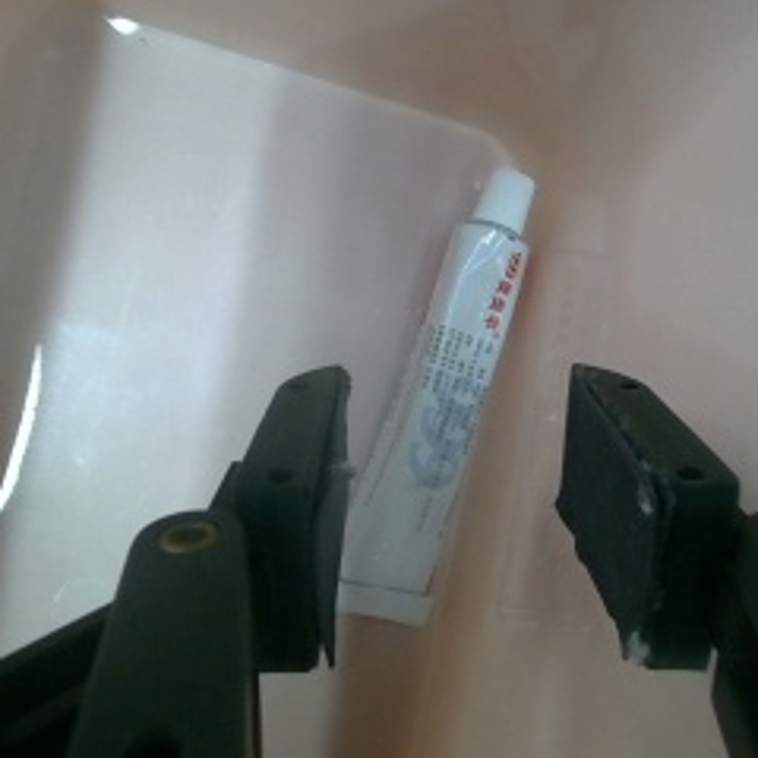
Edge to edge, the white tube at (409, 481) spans 2.3 cm.
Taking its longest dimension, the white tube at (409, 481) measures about 13.0 cm.
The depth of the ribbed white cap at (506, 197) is 18.9 cm.
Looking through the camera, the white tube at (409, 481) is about 18.7 cm away.
